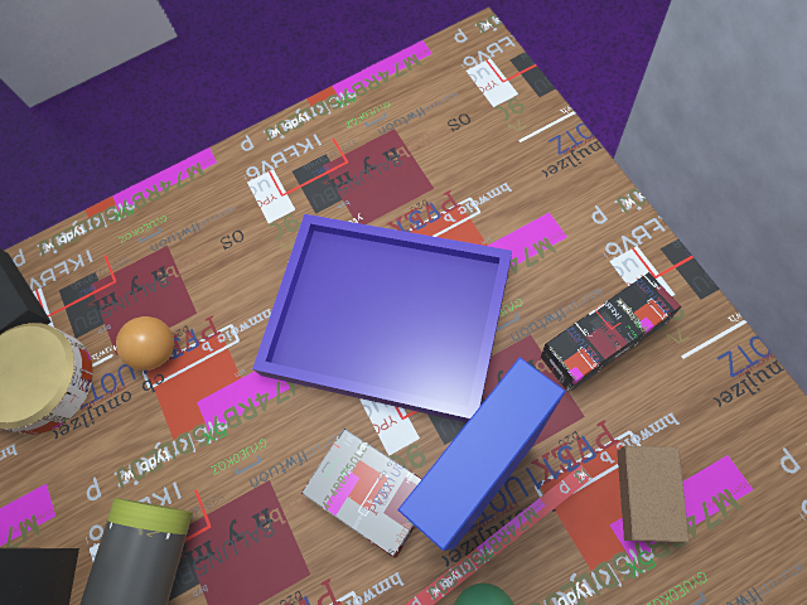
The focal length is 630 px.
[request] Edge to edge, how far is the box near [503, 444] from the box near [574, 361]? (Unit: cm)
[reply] 4.9
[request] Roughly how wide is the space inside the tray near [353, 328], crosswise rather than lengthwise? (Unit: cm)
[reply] 12.2
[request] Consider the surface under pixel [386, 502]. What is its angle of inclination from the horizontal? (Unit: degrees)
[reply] 0
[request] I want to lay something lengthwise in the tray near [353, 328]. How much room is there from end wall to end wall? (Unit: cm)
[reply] 16.0
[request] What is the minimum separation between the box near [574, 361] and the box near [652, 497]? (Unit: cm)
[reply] 5.3
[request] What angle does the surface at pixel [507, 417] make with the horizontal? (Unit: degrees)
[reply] 0
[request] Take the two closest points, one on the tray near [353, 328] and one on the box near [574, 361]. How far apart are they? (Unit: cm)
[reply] 3.7
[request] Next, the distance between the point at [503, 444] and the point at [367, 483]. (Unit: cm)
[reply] 18.5
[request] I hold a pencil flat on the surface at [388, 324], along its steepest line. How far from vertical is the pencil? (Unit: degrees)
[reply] 90
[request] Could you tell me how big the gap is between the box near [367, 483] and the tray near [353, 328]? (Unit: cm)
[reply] 2.7
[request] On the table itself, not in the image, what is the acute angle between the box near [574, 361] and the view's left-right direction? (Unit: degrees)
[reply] 34
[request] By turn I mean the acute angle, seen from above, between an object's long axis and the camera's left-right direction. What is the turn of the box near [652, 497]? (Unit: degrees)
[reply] 88
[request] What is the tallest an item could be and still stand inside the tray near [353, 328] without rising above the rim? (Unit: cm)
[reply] 1.3
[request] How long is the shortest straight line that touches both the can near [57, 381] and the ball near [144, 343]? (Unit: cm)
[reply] 3.2
